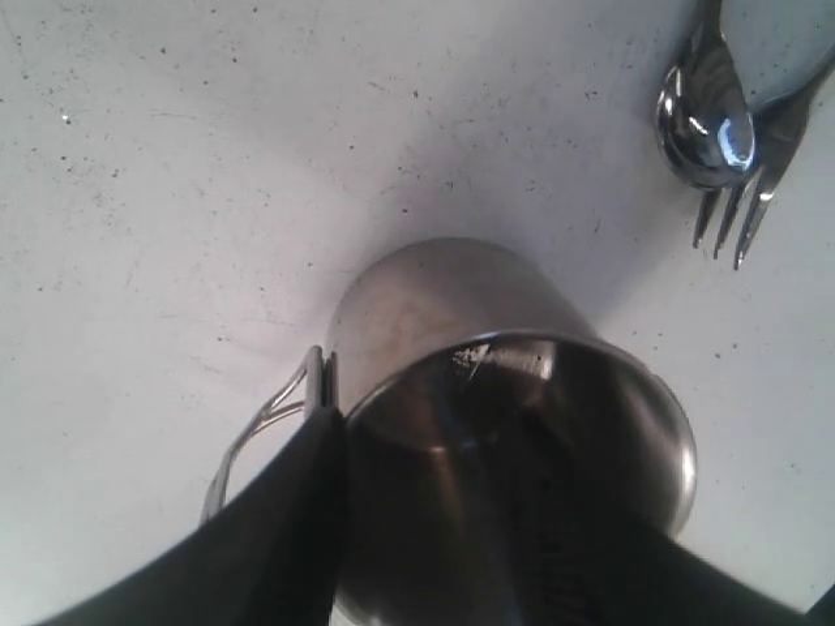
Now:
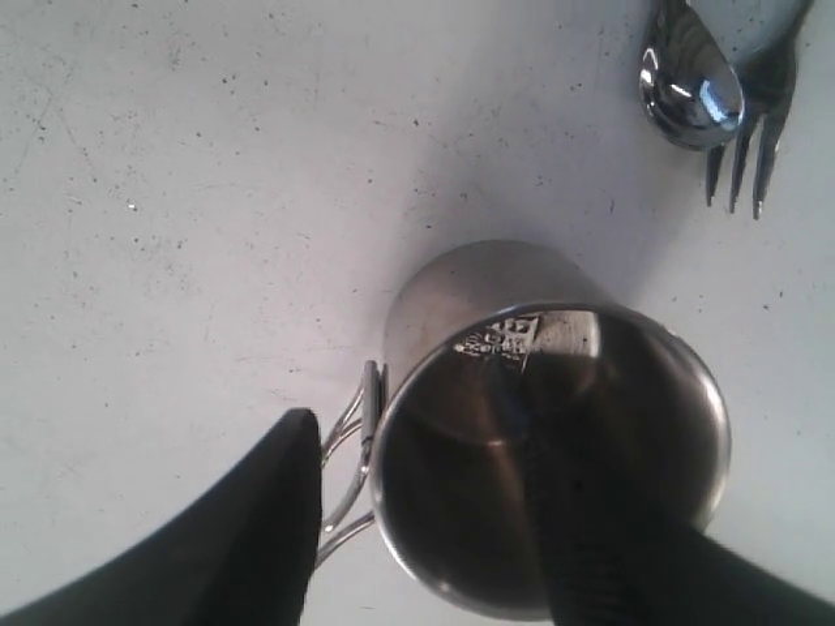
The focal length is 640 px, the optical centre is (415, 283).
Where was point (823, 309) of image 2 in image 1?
[770, 368]
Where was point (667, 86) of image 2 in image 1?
[685, 118]
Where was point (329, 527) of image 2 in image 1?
hidden
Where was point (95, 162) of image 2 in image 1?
[30, 55]
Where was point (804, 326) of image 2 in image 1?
[749, 381]
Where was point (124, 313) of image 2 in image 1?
[33, 240]
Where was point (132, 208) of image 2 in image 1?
[65, 119]
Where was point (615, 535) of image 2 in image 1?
on the gripper
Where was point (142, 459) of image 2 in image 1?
[26, 409]
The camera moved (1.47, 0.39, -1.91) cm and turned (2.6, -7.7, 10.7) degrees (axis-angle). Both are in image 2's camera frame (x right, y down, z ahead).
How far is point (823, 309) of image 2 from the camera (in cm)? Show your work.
Same point in image 1: (770, 368)
Lens distortion: small
With the camera's turn undone = (770, 368) rotated by (-2.6, 7.7, -10.7) degrees = (908, 324)
Disparity in x = 908 - 823 = 85 px
Pixels from centre = 908 - 415 = 493 px
Depth = (focal length · move right - pixels from centre · move ahead) / disparity = (640 · 1.47 - 493 · (-1.91)) / 85 = (940.8 - (-941.63)) / 85 = 1882.43 / 85 = 22.1 cm
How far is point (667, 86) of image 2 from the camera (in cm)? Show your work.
Same point in image 1: (685, 118)
Lens distortion: small
With the camera's turn undone = (685, 118) rotated by (-2.6, 7.7, -10.7) degrees = (753, 81)
Disparity in x = 753 - 667 = 86 px
Pixels from centre = 753 - 415 = 338 px
Depth = (focal length · move right - pixels from centre · move ahead) / disparity = (640 · 1.47 - 338 · (-1.91)) / 86 = (940.8 - (-645.58)) / 86 = 1586.38 / 86 = 18.4 cm
